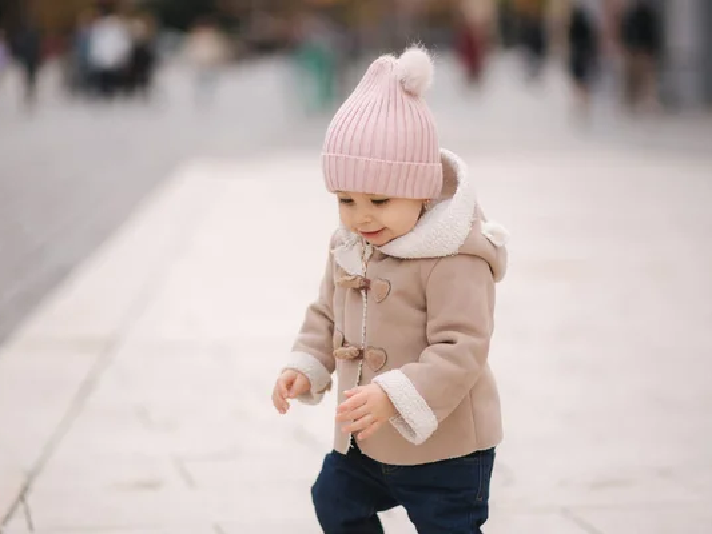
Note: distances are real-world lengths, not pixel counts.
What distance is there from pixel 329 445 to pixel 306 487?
0.45m

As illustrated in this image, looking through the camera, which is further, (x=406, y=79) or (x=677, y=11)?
(x=677, y=11)

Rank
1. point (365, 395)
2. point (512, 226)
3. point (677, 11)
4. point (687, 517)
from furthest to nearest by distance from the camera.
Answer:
1. point (677, 11)
2. point (512, 226)
3. point (687, 517)
4. point (365, 395)

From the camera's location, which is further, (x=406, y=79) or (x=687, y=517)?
(x=687, y=517)

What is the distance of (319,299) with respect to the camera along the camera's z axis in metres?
3.32

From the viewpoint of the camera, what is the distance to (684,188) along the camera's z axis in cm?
1256

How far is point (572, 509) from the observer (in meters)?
3.91

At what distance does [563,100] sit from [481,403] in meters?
29.1

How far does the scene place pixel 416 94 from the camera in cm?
301

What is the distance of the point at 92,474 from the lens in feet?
14.3

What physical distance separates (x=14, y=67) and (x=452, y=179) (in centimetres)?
5451

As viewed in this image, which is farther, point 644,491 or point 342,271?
point 644,491

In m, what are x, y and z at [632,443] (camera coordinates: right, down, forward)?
(0.90, 0.57, 4.56)

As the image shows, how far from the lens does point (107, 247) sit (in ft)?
31.9

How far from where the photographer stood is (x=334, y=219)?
35.7ft

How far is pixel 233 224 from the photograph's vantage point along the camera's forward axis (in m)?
10.7

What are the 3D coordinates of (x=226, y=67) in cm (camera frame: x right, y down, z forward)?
(-654, -1008, 7112)

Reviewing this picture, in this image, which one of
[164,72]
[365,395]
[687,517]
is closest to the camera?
[365,395]

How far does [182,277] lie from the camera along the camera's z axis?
8.25 meters

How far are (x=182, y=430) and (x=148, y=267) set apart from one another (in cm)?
393

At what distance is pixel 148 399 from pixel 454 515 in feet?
8.13

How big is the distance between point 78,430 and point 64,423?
0.37ft

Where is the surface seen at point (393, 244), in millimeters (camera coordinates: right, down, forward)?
(80, -47, 3001)
